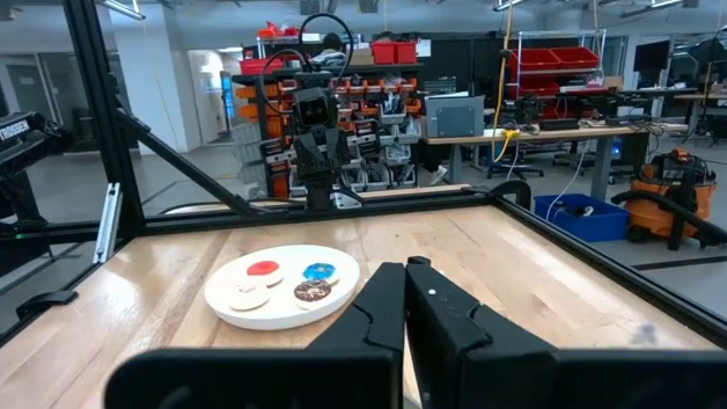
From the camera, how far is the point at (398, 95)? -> Around 2.18 m.
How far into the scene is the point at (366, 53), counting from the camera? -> Around 2.18 m.
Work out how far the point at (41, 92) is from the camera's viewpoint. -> Around 4.16 m.
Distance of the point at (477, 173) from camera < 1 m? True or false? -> False.
